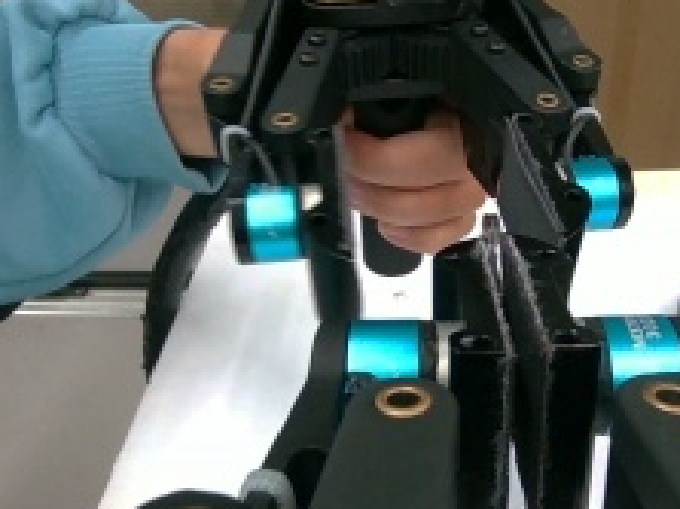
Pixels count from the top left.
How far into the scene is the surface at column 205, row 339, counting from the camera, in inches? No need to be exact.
Approximately 17in
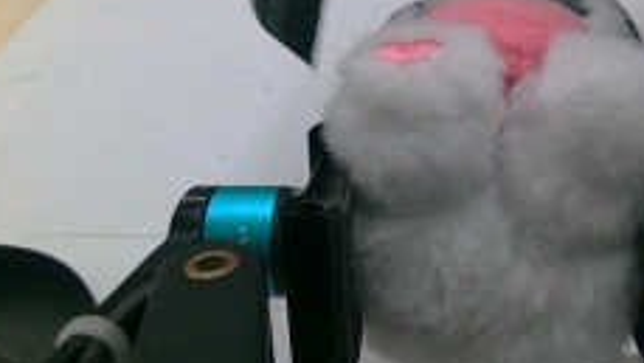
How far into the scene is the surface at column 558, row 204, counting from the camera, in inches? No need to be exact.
Approximately 3in
